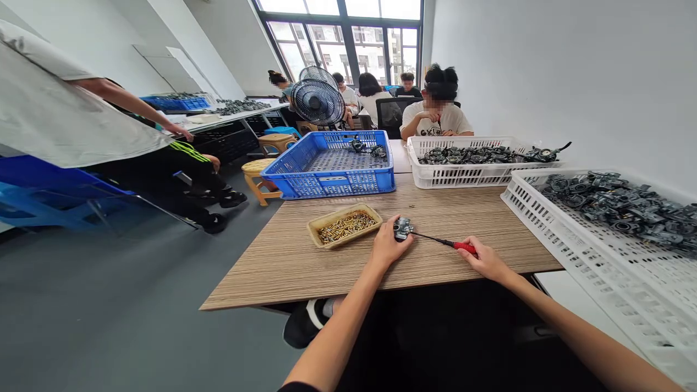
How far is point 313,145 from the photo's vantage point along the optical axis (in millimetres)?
1102

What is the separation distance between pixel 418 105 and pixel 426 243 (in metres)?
1.188

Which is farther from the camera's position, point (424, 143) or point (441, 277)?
point (424, 143)

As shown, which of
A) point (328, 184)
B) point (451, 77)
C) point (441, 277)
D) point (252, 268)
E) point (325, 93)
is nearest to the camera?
point (441, 277)

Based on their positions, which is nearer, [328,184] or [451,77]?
[328,184]

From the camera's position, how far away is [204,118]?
7.322ft

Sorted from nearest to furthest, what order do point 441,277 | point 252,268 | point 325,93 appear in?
1. point 441,277
2. point 252,268
3. point 325,93

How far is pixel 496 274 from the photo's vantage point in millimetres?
277

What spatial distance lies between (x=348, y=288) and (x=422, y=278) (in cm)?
16.0

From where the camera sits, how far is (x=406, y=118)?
112.2 centimetres

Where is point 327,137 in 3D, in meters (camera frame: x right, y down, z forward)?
(-0.104, -0.443, 1.124)

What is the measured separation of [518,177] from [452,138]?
56.5cm

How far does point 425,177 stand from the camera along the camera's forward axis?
612mm

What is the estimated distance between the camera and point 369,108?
1936 mm

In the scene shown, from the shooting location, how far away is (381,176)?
0.628m

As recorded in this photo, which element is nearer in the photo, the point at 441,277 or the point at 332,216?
the point at 441,277

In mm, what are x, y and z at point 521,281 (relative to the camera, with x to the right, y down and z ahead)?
(324, 228, 247)

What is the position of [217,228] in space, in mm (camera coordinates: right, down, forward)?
(-949, 335, 1873)

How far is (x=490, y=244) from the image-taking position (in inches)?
14.60

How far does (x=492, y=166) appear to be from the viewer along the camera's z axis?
1.668ft

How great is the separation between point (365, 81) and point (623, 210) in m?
2.180

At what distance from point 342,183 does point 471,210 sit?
48.1cm

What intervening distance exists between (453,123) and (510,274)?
4.222 feet
